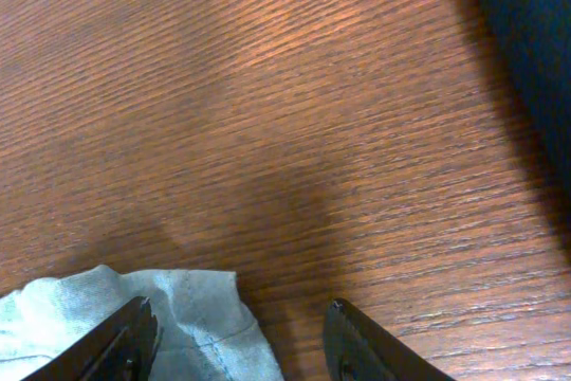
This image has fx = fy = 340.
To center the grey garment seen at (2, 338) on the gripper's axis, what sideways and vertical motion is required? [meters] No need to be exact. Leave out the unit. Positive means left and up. (0.09, -0.04)
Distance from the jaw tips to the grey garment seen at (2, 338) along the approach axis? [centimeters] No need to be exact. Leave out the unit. 2
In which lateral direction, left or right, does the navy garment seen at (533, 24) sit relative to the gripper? right
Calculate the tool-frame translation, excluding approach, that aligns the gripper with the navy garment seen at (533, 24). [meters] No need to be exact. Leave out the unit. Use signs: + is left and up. (-0.07, 0.07)
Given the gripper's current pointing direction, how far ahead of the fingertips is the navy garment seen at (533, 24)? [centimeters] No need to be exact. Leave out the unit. 2
